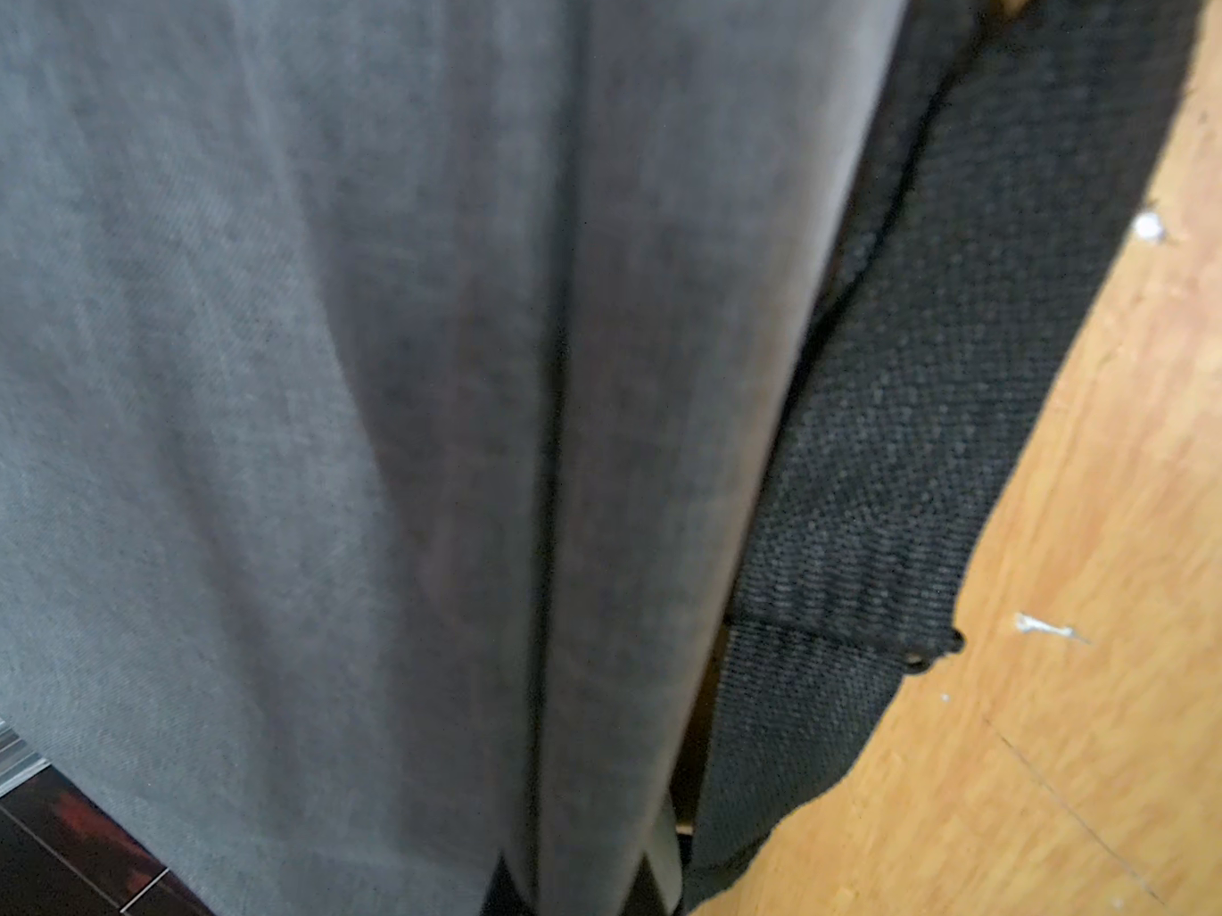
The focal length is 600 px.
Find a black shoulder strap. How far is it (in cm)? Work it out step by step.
Pixel: (936, 377)
Edges: (791, 392), (1017, 463)
Apparent size = sqrt((1017 - 791)^2 + (463 - 392)^2) = 237 px
Actual size ≈ 3.0 cm
Distance = focal length * actual size / apparent size = 600 * 3.0 / 237 = 7.6 cm
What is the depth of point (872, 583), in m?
0.082
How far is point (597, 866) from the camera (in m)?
0.077
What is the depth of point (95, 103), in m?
0.079
